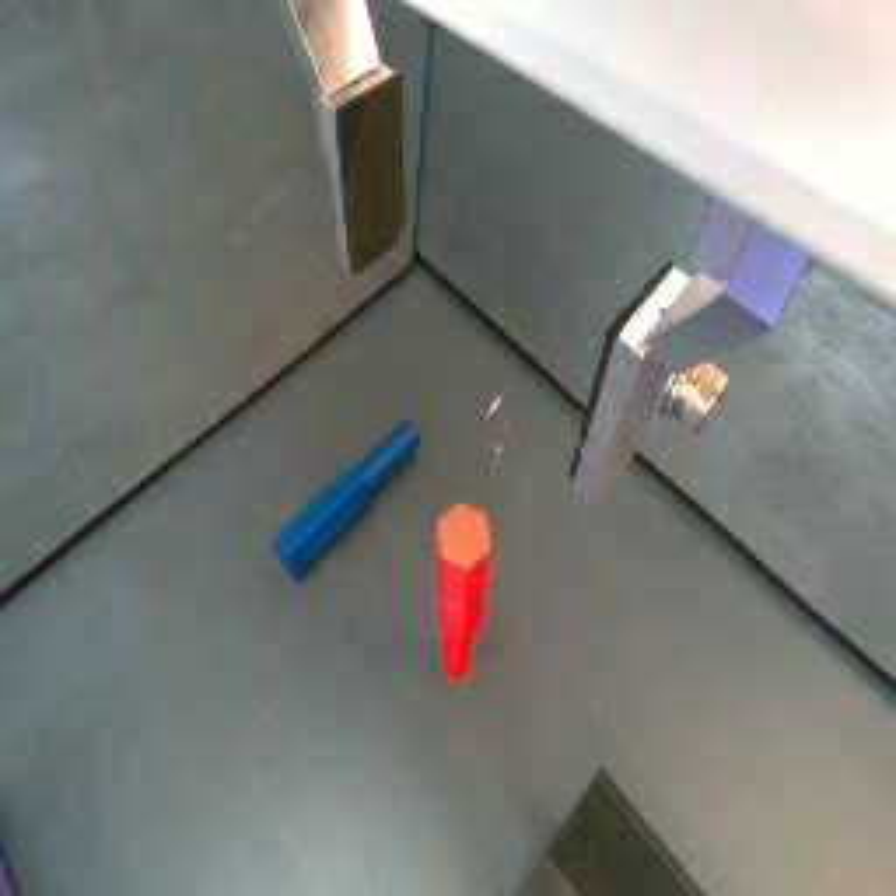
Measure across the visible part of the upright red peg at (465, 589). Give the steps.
Real size ~ 2.2 cm
Endpoints: (435, 589), (488, 589)
Size in the image = 488 - 435 = 53 px
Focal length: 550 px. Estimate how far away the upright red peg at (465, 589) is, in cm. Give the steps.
Distance = focal length * real size / size in the image = 550 * 2.2 / 53 = 22.8 cm
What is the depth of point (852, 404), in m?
0.293
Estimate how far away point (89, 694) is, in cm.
28.4
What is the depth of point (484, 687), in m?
0.287
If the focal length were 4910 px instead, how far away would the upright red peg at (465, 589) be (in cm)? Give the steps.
Distance = focal length * real size / size in the image = 4910 * 2.2 / 53 = 203.8 cm
